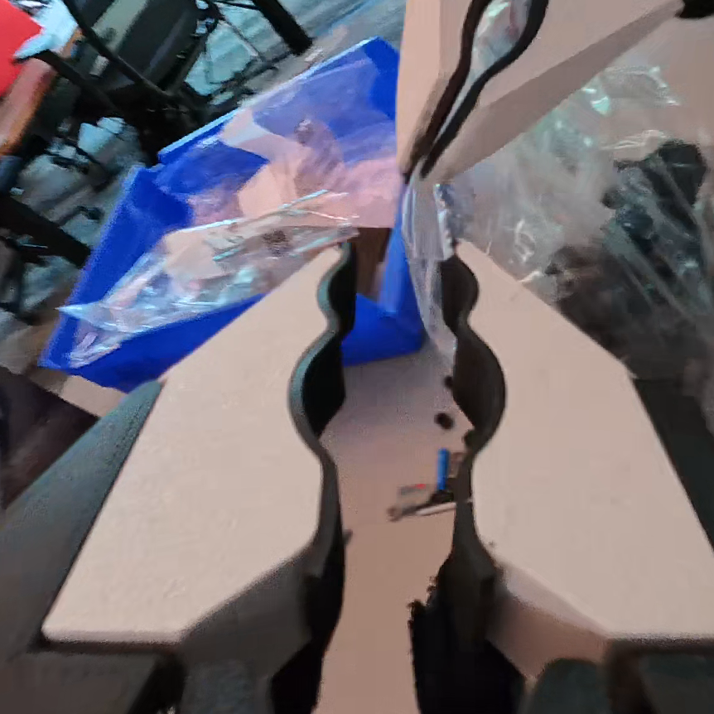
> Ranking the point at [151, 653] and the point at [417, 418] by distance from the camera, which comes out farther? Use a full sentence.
In this photo, of the point at [151, 653] and the point at [417, 418], the more distant one is the point at [417, 418].
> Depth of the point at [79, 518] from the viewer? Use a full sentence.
Relative to the camera, the point at [79, 518] sits at a depth of 7.8 centimeters.
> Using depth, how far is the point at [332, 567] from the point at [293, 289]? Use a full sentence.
The point at [332, 567] and the point at [293, 289] are 5.3 centimeters apart.
